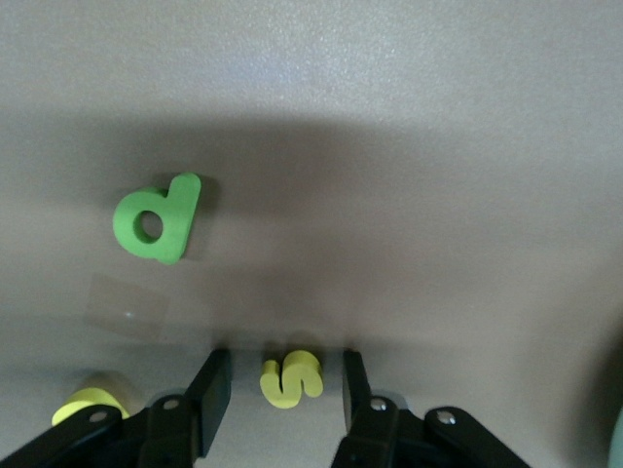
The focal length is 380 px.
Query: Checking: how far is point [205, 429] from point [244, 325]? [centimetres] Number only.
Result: 4.0
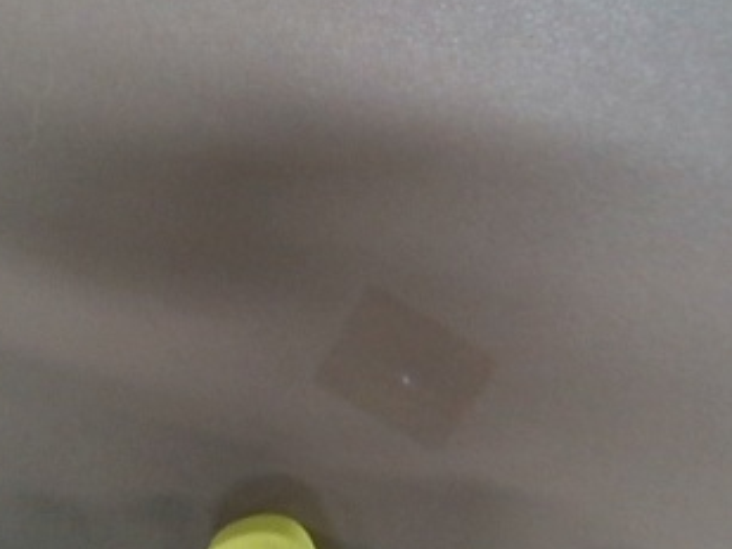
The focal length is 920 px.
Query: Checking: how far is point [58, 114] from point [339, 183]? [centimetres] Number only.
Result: 5.6
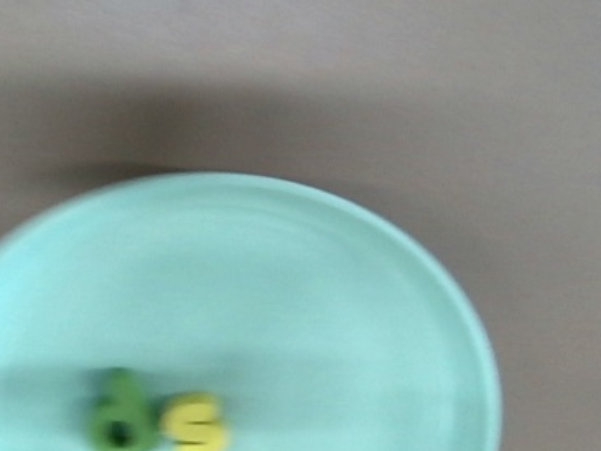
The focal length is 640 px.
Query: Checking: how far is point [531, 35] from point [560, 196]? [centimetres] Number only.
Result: 5.5
